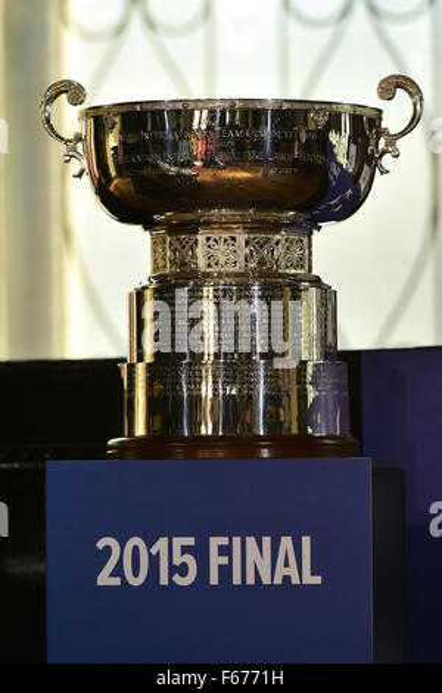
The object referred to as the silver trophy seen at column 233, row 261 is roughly 0.52 m long.
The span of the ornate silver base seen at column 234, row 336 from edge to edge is 0.34 m.
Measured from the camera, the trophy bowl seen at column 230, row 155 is 3.33 m away.
